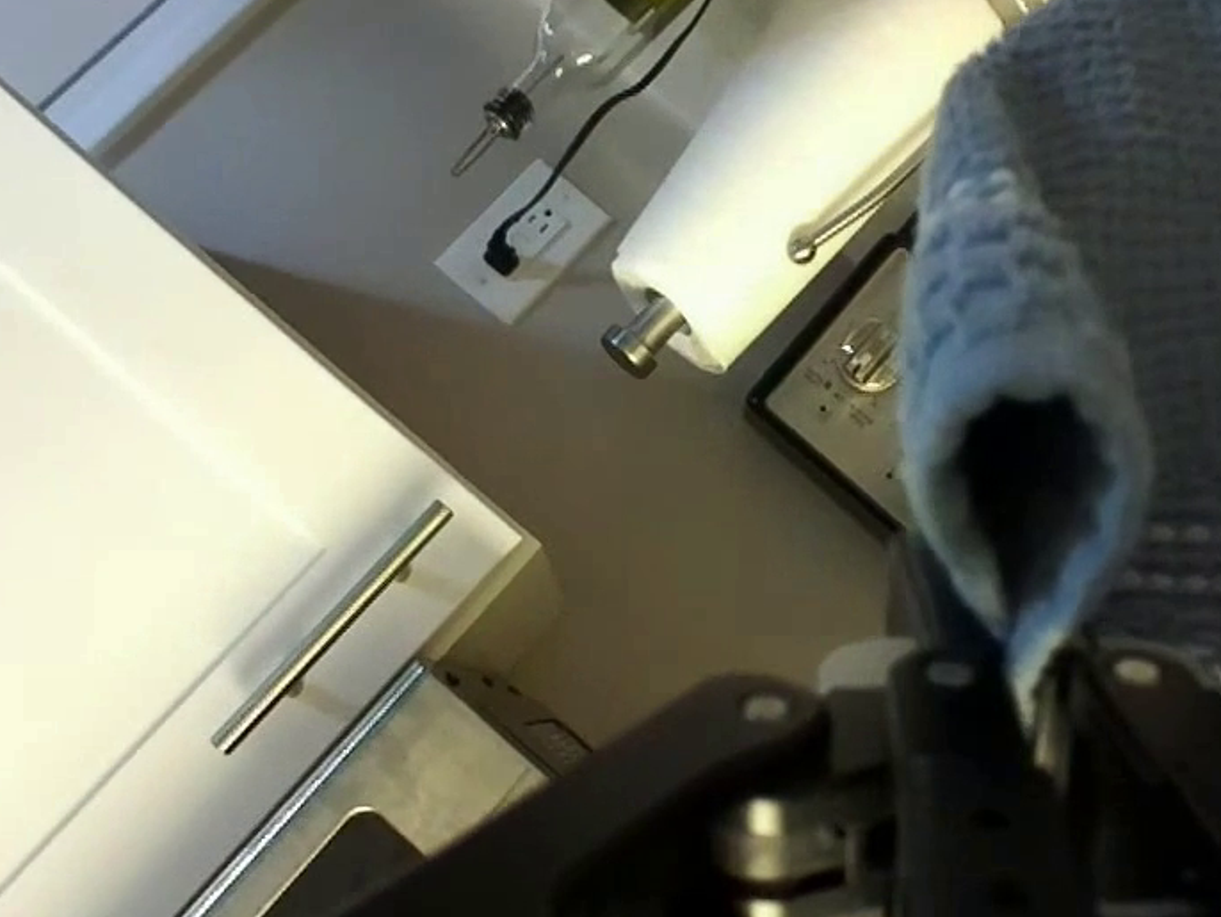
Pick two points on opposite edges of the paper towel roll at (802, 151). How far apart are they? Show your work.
Real size ≈ 11.2 cm
Edge pixels: (721, 97), (861, 191)
Apparent size = √((861 − 721)² + (191 − 97)²) = 169 px
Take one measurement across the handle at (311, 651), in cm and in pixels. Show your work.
Real size ≈ 15.6 cm
Edge pixels: (219, 750), (448, 506)
Apparent size = √((448 − 219)² + (750 − 506)²) = 335 px
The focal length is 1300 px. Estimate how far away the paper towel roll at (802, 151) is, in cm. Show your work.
Distance = focal length × real size / apparent size = 1300 × 11.2 / 169 = 86.2 cm
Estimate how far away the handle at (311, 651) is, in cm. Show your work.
Distance = focal length × real size / apparent size = 1300 × 15.6 / 335 = 60.5 cm
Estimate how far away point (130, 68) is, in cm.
101.7
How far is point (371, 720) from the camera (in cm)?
58.6
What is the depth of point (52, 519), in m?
0.651
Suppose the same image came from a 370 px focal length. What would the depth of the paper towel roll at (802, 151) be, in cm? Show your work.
Distance = focal length × real size / apparent size = 370 × 11.2 / 169 = 24.5 cm
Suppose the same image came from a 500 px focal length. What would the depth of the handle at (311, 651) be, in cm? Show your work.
Distance = focal length × real size / apparent size = 500 × 15.6 / 335 = 23.3 cm
